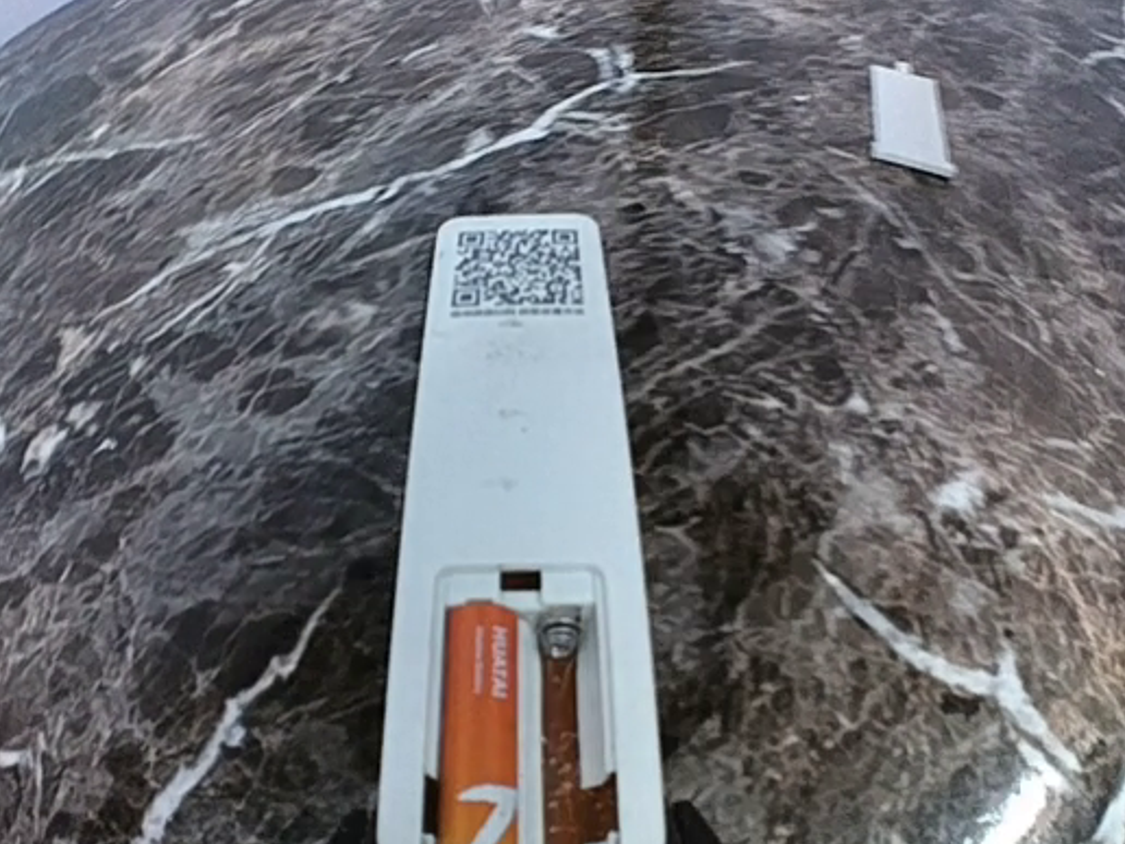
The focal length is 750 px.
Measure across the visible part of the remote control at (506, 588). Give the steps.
True size ≈ 3.4 cm
Edges: (397, 588), (646, 588)
Size in the image = 646 − 397 = 249 px
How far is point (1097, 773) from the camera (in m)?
0.11
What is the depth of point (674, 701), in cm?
12.8
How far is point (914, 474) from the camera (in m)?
0.14
